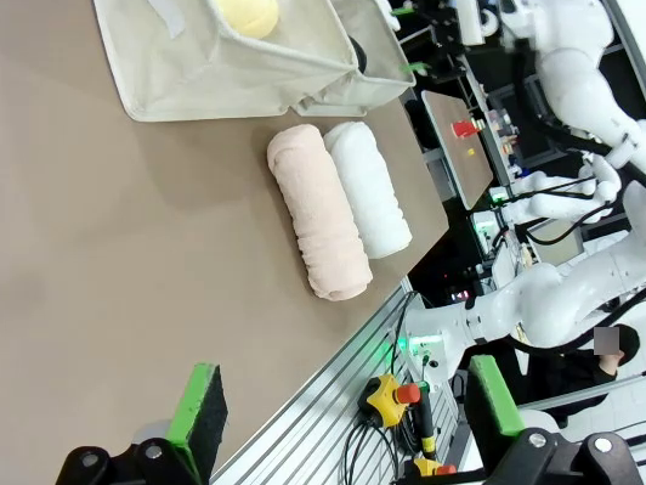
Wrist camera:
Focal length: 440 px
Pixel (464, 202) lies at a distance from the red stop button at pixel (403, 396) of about 136.6 cm.
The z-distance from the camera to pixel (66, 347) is 27.1 cm.
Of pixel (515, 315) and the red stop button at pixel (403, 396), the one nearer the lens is the red stop button at pixel (403, 396).
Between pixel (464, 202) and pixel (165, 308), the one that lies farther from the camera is pixel (464, 202).
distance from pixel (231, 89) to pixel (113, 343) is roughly 28.0 cm
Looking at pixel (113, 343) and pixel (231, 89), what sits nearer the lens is pixel (113, 343).
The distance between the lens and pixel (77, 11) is 34.6 cm.
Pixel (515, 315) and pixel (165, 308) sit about 81.0 cm from each other.
